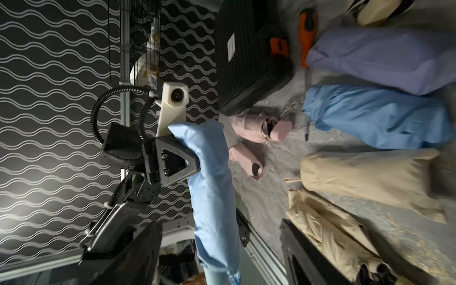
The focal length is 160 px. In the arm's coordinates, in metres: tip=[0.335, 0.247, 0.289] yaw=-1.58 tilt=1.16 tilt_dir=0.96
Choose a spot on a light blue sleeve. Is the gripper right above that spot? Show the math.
Light blue sleeve: at (217, 240)
Going straight down, the gripper lands at: (385, 191)
Offset right in the picture ≈ -0.093 m
Offset up in the picture ≈ -0.056 m
Picture right, in the arm's axes = (cos(yaw), sin(yaw)) = (cos(-1.58), sin(-1.58)) = (-0.009, -1.000)
Picture up, in the arm's axes = (-sin(yaw), cos(yaw)) = (1.000, -0.009)
Move = offset right · picture right + offset up · picture up = -0.093 · (-0.009, -1.000) + (-0.056) · (1.000, -0.009) = (-0.055, 0.094) m
Target = tip + move = (0.335, 0.247) + (-0.055, 0.094) = (0.280, 0.341) m
Length of the move = √((-0.055)² + 0.094²) = 0.109 m
Lined up (within 0.02 m)? 0.109 ≥ 0.02, so no
